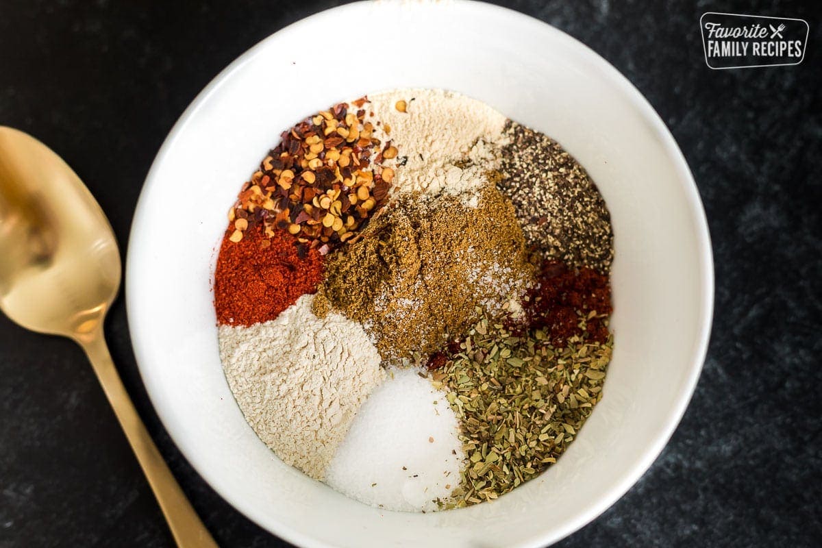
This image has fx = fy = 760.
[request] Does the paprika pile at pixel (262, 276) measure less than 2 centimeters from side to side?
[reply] No.
